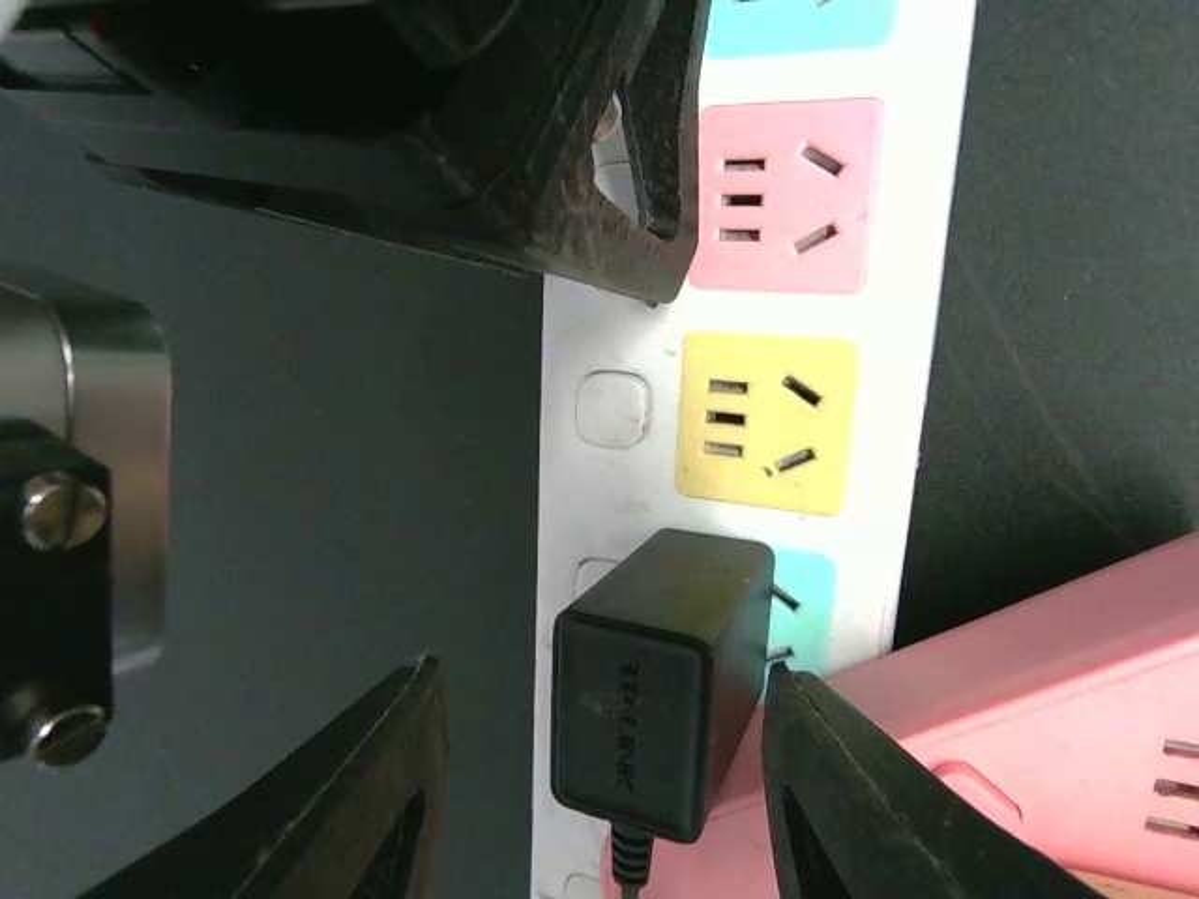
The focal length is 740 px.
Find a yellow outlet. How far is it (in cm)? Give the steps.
Position in the image: (769, 401)
Edges: (681, 418), (851, 428)
Apparent size = √((851 - 681)² + (428 - 418)²) = 170 px
Real size ≈ 3.2 cm
Depth = focal length · real size / apparent size = 740 · 3.2 / 170 = 13.9 cm
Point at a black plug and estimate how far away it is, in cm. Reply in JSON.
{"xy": [660, 650], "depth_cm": 10.7}
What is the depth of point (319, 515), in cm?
23.2
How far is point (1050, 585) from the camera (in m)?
0.155
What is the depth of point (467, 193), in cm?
6.4
